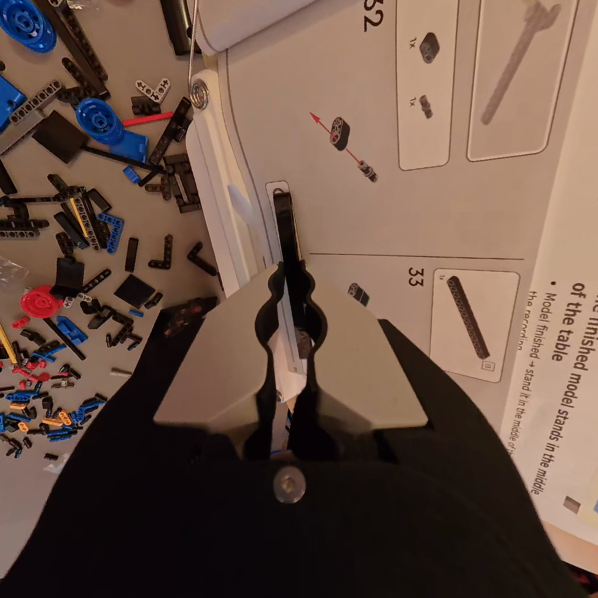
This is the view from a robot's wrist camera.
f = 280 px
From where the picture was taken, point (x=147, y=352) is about 10 inches away.
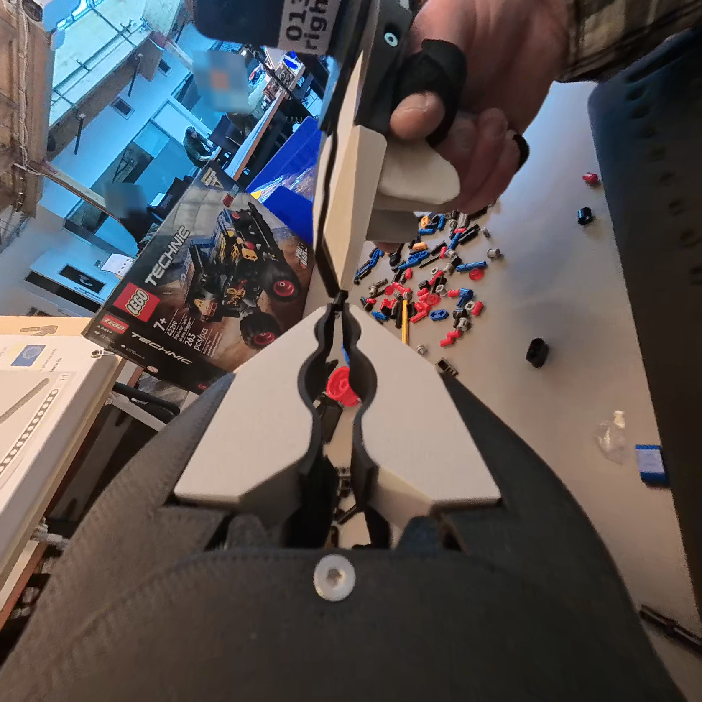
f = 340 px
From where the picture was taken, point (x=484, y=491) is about 3 inches away.
